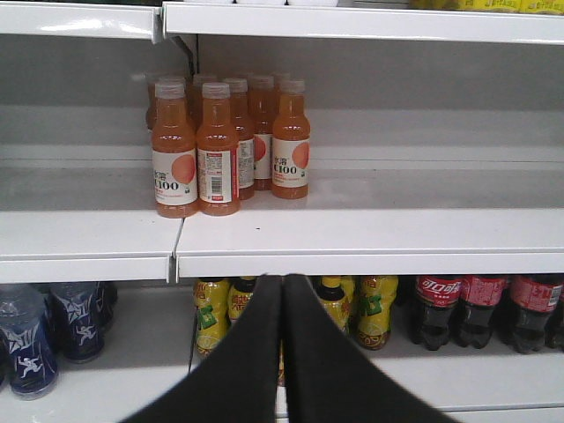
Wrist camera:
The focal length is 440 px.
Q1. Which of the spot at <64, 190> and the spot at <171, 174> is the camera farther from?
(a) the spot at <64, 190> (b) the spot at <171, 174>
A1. (a) the spot at <64, 190>

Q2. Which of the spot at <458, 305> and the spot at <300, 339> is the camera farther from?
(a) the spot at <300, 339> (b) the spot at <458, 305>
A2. (b) the spot at <458, 305>

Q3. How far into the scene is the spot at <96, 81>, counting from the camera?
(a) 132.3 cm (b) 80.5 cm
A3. (b) 80.5 cm

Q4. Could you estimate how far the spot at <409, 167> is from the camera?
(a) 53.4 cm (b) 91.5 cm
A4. (b) 91.5 cm

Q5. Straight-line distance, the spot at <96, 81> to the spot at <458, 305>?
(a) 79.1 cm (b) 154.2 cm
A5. (a) 79.1 cm

